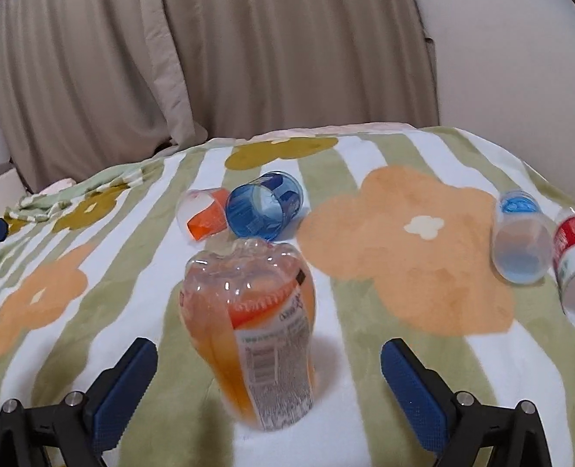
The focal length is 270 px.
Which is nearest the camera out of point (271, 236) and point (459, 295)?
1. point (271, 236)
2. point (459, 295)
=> 2
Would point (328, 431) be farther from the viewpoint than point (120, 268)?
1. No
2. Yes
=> 1
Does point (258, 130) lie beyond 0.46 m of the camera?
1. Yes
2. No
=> 1
